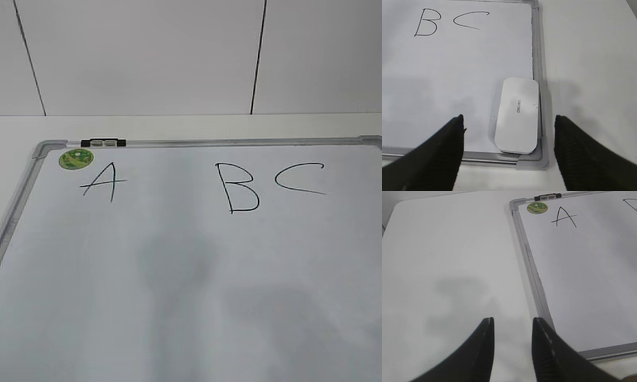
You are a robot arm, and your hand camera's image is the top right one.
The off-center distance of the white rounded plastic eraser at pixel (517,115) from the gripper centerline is 16 mm to the right.
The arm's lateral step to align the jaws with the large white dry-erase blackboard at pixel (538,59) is 70 mm to the right.
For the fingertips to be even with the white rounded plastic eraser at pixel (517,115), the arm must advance 153 mm.
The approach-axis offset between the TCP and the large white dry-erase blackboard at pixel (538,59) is 305 mm.
